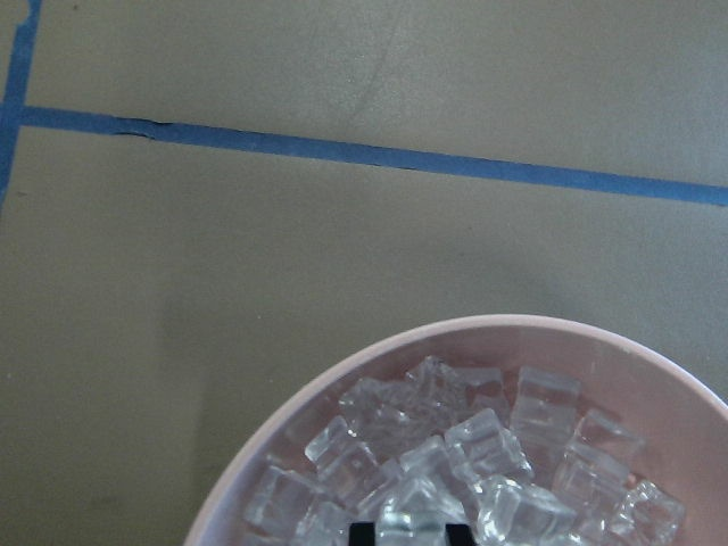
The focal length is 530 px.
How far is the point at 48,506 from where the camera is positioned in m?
0.243

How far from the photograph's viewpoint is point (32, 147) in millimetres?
266

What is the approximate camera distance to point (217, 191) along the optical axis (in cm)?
27.1

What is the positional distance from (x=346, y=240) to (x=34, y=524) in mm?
198

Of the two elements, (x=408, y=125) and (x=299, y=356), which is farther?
(x=408, y=125)

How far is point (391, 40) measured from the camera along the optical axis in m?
0.289

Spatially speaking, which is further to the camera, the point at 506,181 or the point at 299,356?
the point at 506,181

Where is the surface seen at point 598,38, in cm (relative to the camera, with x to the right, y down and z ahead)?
(13.3, -13.3, 29.9)

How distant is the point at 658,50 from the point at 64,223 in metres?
0.337

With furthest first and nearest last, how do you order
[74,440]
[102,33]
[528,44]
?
[528,44] > [102,33] > [74,440]

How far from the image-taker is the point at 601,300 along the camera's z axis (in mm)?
279

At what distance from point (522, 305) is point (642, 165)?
105 mm

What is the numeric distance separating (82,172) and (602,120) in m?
0.279

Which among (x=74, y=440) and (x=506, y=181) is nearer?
(x=74, y=440)

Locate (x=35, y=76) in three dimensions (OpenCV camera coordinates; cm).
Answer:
(-17.0, -10.0, 27.0)

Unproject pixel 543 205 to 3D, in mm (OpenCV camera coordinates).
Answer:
(96, -36, 284)

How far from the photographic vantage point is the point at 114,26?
0.276m

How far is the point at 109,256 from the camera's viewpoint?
0.262m

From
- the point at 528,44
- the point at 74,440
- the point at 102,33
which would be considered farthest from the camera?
the point at 528,44

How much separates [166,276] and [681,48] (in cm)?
31.5

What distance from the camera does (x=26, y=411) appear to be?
0.819ft

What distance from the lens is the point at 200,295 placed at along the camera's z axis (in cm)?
26.4

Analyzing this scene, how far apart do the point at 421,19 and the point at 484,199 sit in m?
0.107
